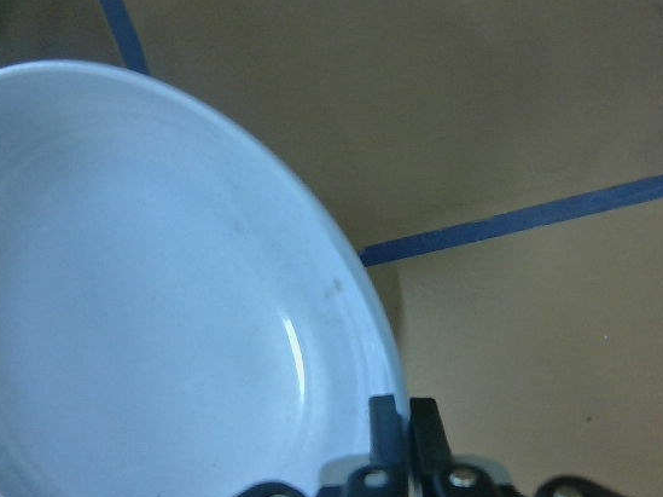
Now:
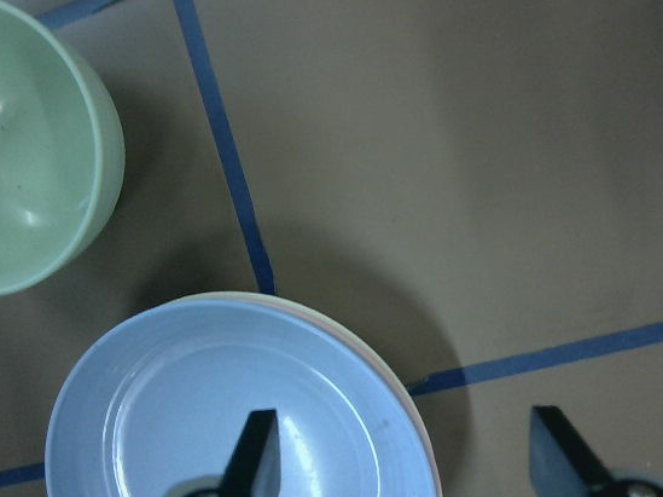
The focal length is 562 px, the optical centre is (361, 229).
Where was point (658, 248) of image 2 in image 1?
[634, 93]
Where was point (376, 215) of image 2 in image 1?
[297, 59]
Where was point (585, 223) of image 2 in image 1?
[548, 63]
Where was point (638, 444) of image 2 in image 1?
[594, 316]
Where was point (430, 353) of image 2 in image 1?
[366, 222]
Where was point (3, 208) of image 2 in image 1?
out of view
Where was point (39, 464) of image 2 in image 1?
out of view
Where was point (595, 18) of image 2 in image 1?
out of view
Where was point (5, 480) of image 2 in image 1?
out of view
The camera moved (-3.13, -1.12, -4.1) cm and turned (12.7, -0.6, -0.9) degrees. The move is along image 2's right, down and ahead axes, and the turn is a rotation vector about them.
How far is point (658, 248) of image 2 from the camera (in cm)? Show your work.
Match in image 1: (634, 93)
Lens distortion: small
Without the rotation = (634, 93) rotated by (-12.7, 0.6, 0.9) degrees = (635, 224)
Shift in y = 224 − 248 = -24 px
Pixels from centre = 224 − 229 = -5 px
Depth = (focal length × move down − pixels from centre × move ahead) / shift = (562 × (-1.12) − (-5) × (-4.1)) / (-24) = (-629.44 − 20.5) / (-24) = -649.94 / (-24) = 27.1 cm
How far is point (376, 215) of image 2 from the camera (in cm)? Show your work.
Match in image 1: (297, 59)
Lens distortion: small
Without the rotation = (297, 59) rotated by (-12.7, 0.6, 0.9) degrees = (307, 188)
Shift in x = 307 − 376 = -69 px
Pixels from centre = 307 − 361 = -54 px
Depth = (focal length × move right − pixels from centre × move ahead) / shift = (562 × (-3.13) − (-54) × (-4.1)) / (-69) = (-1759.06 − 221.4) / (-69) = -1980.46 / (-69) = 28.7 cm
